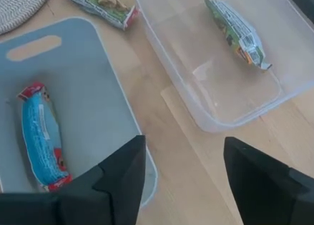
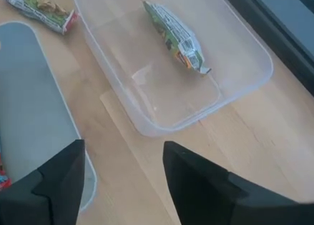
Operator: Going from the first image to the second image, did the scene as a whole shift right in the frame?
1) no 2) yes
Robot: 1
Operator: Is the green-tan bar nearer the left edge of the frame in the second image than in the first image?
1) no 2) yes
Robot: 2
